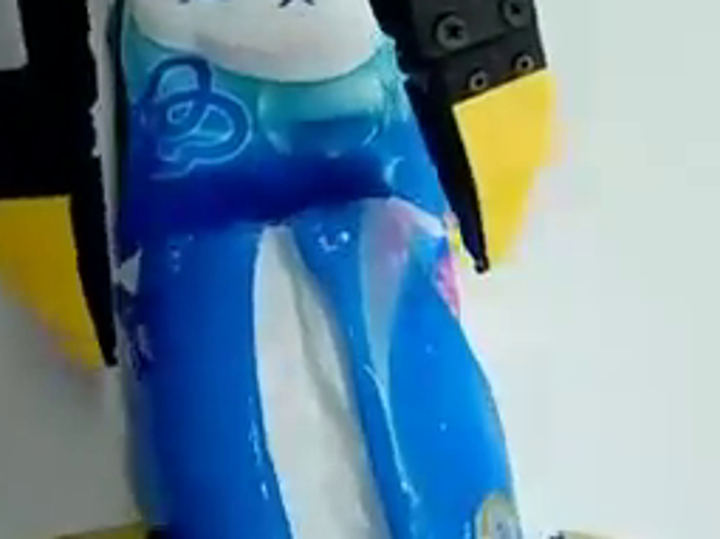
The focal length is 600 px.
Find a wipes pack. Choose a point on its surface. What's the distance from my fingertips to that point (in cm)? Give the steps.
Where the fingertips would meet: at (404, 505), depth: about 12.8 cm
Wipes pack: at (320, 450), depth: about 11.5 cm
Ahead = object depth - fingertip depth = 11.5 - 12.8 = -1.3 cm
Right of the fingertips: about -1.8 cm
Down from the fingertips: about -1.8 cm
Straight-line distance = sqrt(ahead^2 + right^2 + down^2) = sqrt((-1.3)^2 + (-1.8)^2 + (-1.8)^2) = 2.9 cm
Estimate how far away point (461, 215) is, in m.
0.12
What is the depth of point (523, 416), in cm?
18.2
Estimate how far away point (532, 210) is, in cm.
21.4
